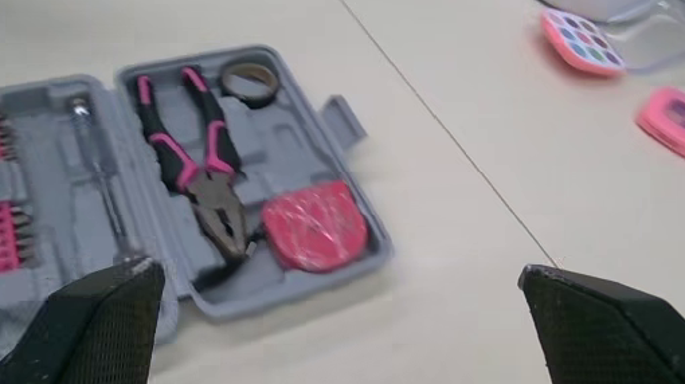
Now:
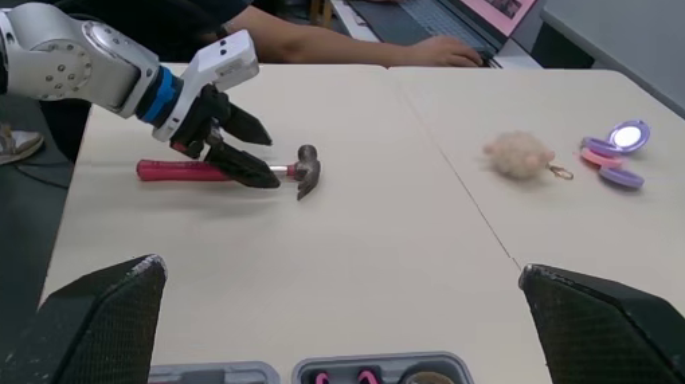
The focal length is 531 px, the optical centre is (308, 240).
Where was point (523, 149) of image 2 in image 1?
out of view
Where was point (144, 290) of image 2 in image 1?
on the gripper
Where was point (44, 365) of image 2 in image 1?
on the gripper
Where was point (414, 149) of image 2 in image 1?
out of view
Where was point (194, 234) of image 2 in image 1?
out of view
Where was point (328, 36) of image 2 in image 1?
out of view
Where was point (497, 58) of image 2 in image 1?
out of view
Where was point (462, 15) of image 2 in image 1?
out of view
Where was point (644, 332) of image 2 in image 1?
on the gripper
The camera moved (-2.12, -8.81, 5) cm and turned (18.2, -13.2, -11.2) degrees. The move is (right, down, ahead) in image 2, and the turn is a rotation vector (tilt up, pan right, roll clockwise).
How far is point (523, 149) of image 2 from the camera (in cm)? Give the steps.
Same point in image 1: out of view, so can't triangulate
Depth by eye ~ 57.2 cm
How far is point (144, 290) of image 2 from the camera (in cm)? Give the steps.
Same point in image 1: it moves with the camera, so can't triangulate
Depth by eye ~ 8.9 cm
